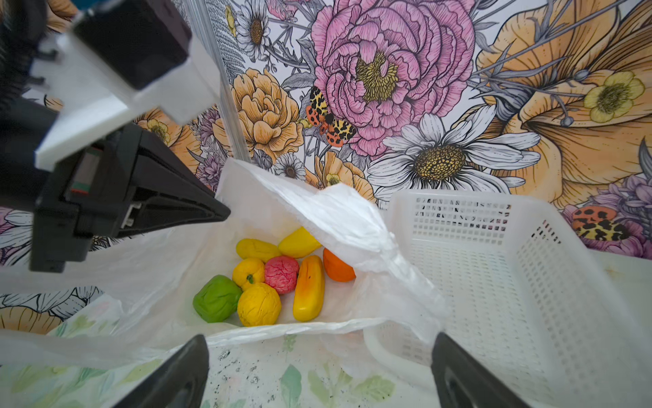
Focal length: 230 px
### I'd like to know the width of the fruit.
60 mm.

### Report the depth value at the white perforated basket.
372 mm.

### For this image, determine the depth of the fruit.
412 mm.

